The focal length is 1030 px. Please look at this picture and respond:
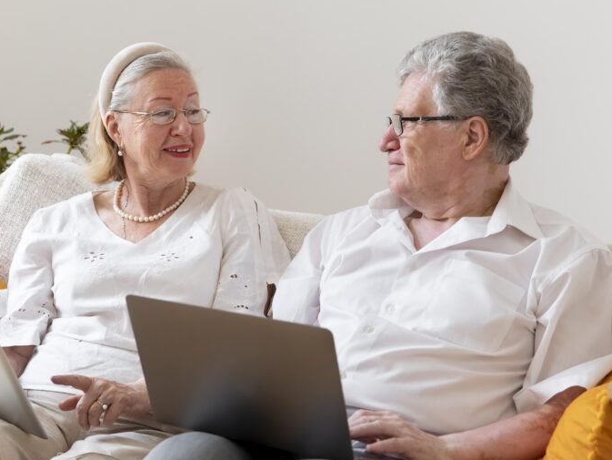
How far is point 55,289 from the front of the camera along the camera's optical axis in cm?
221

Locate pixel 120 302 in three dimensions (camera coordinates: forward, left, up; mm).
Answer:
(2099, 379, -149)

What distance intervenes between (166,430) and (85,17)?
7.96ft

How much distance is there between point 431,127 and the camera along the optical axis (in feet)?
6.25

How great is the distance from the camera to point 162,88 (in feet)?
7.19

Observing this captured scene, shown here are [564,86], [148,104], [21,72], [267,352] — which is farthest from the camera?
[21,72]

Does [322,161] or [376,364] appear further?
[322,161]

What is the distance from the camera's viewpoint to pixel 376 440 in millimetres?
1657

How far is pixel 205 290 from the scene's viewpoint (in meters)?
2.11

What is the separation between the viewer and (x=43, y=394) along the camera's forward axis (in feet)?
6.69

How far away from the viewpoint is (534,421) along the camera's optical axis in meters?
1.67

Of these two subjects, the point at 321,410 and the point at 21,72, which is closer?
the point at 321,410

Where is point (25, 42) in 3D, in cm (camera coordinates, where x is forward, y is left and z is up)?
(390, 107, 72)

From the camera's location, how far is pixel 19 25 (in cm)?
388

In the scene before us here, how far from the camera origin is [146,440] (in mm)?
1874

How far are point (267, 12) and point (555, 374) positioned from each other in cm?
262

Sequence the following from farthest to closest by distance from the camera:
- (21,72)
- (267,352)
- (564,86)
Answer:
1. (21,72)
2. (564,86)
3. (267,352)

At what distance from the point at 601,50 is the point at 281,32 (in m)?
1.30

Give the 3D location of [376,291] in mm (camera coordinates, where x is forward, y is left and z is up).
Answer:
(1909, -129, -114)

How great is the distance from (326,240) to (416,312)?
13.4 inches

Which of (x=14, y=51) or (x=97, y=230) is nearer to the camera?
(x=97, y=230)

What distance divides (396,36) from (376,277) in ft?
6.42

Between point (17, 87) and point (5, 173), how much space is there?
56.9 inches
